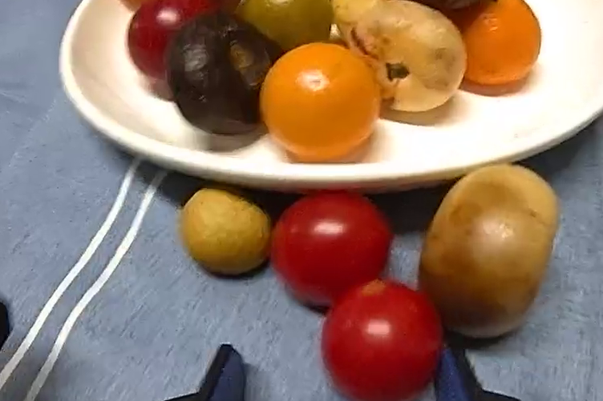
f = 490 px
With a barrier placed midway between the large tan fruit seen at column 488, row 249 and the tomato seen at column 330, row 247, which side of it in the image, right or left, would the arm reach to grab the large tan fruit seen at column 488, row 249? right
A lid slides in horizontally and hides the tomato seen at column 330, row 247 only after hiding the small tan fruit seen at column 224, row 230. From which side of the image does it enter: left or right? left
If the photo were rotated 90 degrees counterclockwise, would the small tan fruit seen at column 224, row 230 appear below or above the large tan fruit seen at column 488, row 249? below
